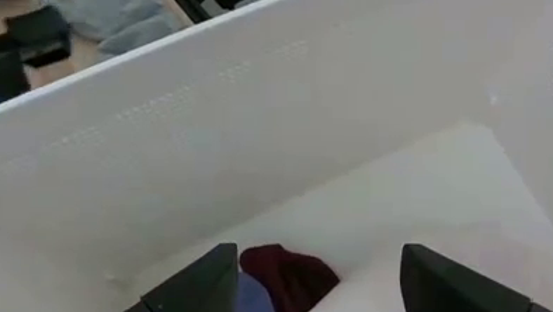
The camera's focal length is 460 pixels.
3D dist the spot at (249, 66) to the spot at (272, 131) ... 6.3 cm
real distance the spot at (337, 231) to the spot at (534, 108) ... 16.9 cm
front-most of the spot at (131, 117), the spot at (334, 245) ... the spot at (131, 117)
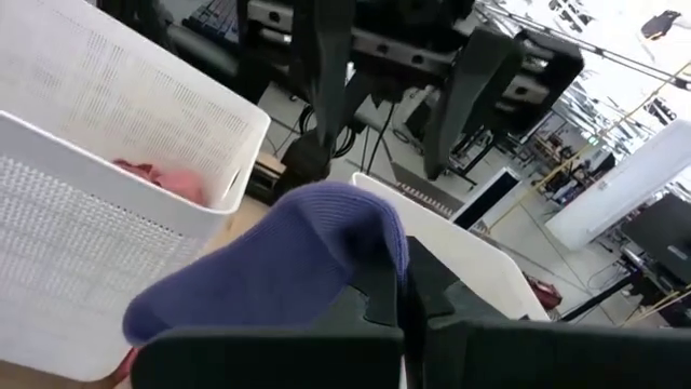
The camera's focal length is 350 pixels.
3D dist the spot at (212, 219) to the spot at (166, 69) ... 31.3 cm
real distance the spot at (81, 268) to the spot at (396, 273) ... 24.4 cm
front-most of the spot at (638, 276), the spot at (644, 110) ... the spot at (638, 276)
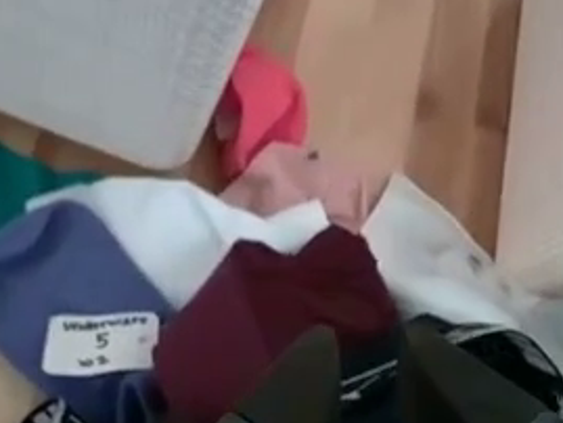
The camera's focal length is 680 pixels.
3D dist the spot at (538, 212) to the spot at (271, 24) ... 21.3 cm
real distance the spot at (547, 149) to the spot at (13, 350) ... 31.2 cm
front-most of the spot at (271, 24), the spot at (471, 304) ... the spot at (471, 304)
